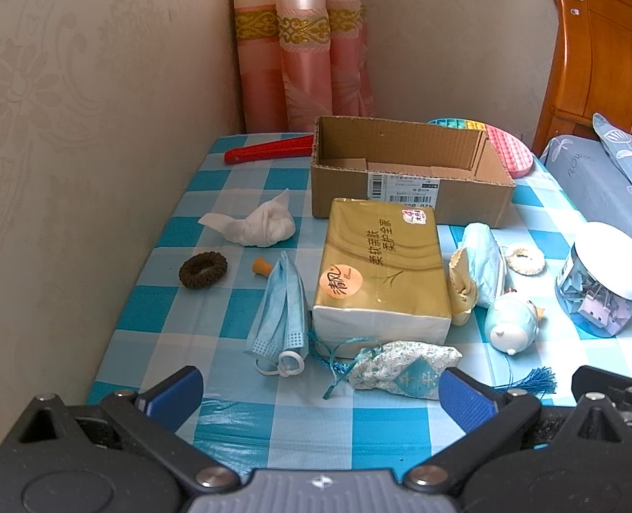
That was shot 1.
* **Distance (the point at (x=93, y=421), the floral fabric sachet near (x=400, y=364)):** 19.5 cm.
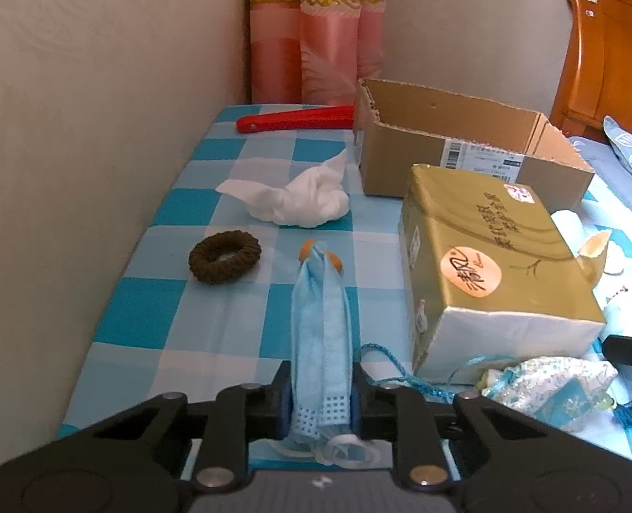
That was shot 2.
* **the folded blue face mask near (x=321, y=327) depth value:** 13.5 cm.
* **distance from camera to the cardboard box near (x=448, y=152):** 26.9 cm.
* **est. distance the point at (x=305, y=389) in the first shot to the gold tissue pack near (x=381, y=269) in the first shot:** 10.3 cm.
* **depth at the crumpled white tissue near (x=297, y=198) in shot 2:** 25.3 cm.
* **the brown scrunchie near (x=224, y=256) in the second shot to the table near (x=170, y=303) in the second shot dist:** 4.7 cm.
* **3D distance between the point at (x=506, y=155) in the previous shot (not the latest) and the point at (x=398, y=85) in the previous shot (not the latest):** 72.6 cm.
